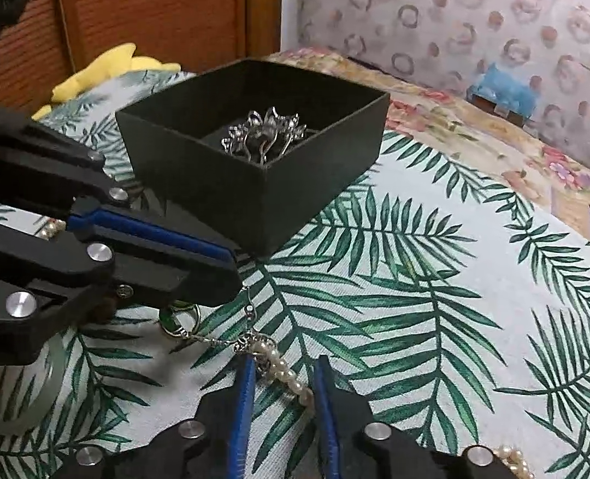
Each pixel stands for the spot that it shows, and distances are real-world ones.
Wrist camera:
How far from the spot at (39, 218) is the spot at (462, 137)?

Around 1074 millimetres

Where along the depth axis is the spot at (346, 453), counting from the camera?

Around 67 millimetres

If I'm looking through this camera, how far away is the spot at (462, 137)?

Around 938 millimetres

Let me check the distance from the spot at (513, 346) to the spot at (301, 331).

Around 111 millimetres

